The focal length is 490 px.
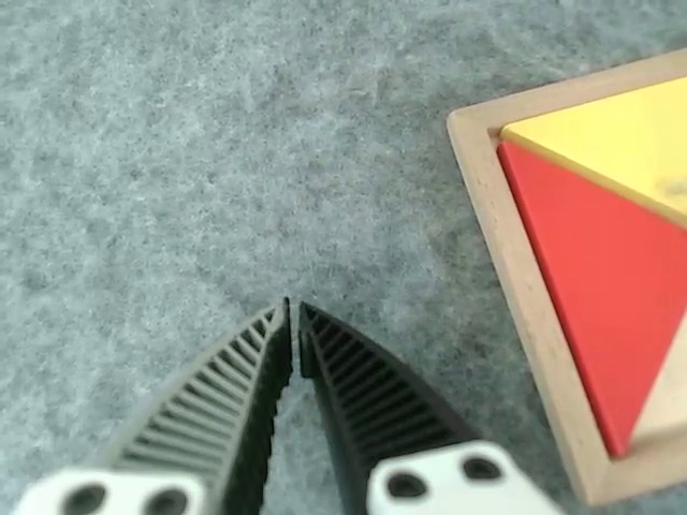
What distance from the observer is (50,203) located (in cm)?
13.0

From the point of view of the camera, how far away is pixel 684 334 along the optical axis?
0.13 meters

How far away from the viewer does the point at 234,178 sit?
133 mm

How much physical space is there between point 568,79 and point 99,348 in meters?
0.15

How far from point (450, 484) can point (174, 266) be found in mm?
89

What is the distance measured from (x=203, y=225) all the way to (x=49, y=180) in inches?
1.66

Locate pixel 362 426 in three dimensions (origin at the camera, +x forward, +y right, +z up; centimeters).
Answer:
(8.4, 0.5, -3.0)

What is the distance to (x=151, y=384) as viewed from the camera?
0.420ft

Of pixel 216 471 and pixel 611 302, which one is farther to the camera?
pixel 611 302

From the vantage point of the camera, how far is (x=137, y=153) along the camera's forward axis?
13.2 cm

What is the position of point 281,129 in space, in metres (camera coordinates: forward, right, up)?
(0.135, -0.014, 0.034)

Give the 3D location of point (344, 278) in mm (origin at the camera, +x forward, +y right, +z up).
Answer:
(132, 3, -7)

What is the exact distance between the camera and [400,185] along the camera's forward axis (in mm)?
135

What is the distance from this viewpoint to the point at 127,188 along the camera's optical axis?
5.15 inches

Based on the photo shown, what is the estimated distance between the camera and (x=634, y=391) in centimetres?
12.6

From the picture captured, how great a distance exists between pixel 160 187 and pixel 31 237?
1.41 inches

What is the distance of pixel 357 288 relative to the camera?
13.2 cm

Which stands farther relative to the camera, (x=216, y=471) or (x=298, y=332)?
(x=298, y=332)

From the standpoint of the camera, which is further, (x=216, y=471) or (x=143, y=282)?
(x=143, y=282)

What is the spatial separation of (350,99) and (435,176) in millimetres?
32

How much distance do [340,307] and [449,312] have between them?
3.0 centimetres
